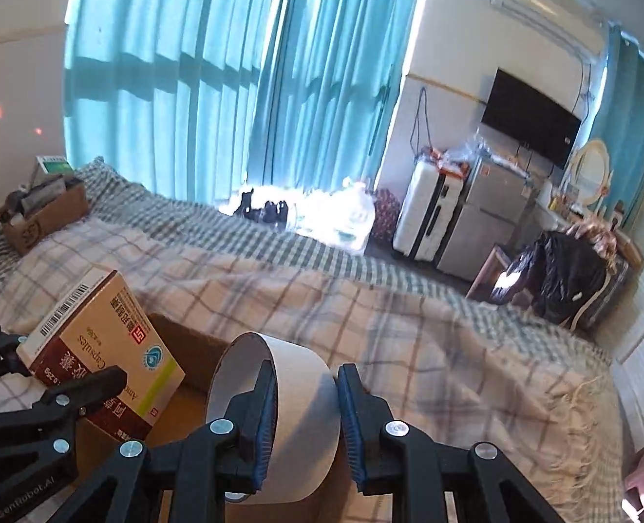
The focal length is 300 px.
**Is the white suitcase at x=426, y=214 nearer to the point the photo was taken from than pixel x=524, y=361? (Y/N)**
N

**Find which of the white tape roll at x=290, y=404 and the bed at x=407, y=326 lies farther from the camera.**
the bed

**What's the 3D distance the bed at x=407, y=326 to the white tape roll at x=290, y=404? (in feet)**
about 1.0 feet

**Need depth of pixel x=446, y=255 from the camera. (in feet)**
about 6.0 feet

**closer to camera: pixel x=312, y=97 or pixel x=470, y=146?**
pixel x=470, y=146

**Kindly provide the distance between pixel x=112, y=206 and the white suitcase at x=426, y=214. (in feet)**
about 5.2 feet

